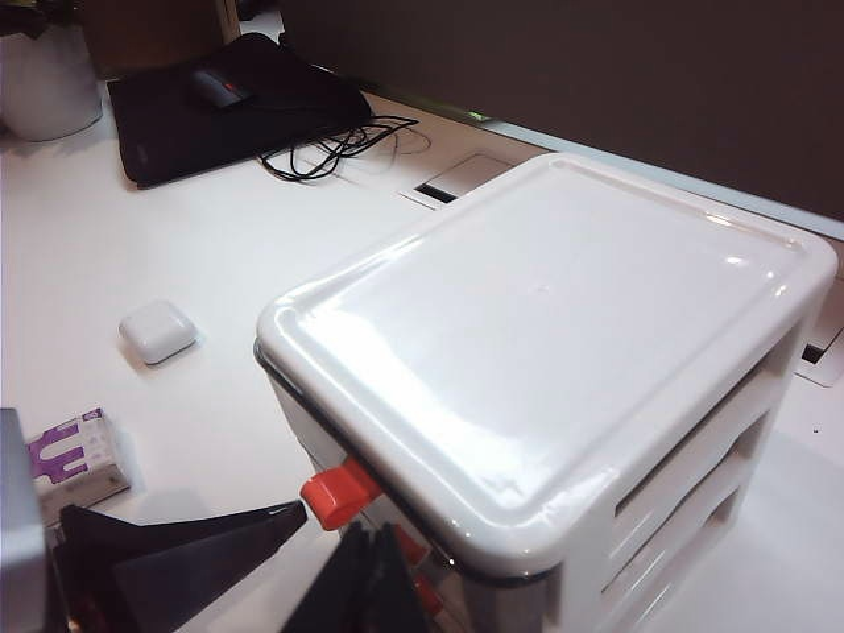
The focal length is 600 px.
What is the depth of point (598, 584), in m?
0.182
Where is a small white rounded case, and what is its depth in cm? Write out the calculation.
Pixel: (157, 331)
Endpoints: (134, 350), (180, 311)
Span in pixels = √((180 - 134)² + (350 - 311)²) = 60 px
Real span ≈ 4.2 cm
Distance = focal length · real span / span in pixels = 600 · 4.2 / 60 = 42.0 cm
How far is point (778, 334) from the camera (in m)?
0.189
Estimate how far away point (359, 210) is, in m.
0.581
